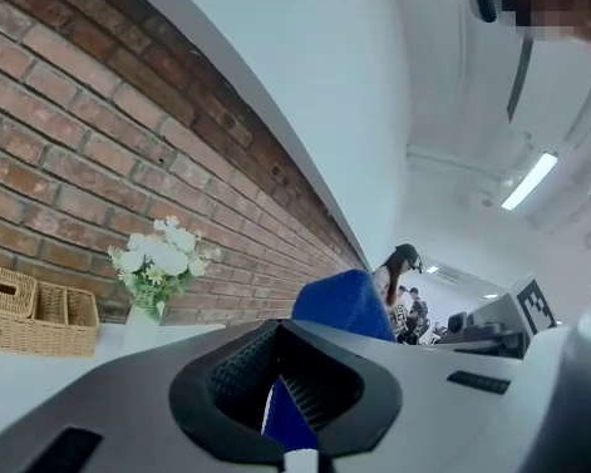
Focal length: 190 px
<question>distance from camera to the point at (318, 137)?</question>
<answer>Estimated at 54.9 centimeters.</answer>
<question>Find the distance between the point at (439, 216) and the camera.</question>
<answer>306.1 centimeters or so.</answer>
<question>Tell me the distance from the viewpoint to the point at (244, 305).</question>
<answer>It's about 78.3 centimeters away.</answer>
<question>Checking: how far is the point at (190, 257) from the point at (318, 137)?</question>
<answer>Straight line: 49.7 centimeters.</answer>
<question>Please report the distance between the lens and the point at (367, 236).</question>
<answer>It's roughly 153.7 centimeters from the lens.</answer>
